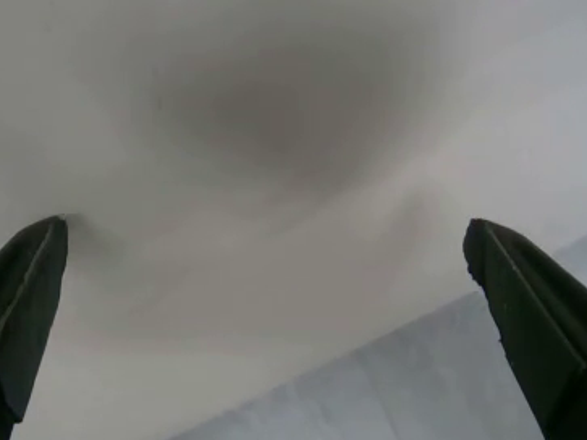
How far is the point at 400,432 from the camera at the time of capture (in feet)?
2.01

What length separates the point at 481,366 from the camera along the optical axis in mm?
587

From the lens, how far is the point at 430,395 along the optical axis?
0.61 meters

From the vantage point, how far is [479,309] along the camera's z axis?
23.58 inches

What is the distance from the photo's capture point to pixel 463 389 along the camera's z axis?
590 millimetres

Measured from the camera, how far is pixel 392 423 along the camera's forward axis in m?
0.62
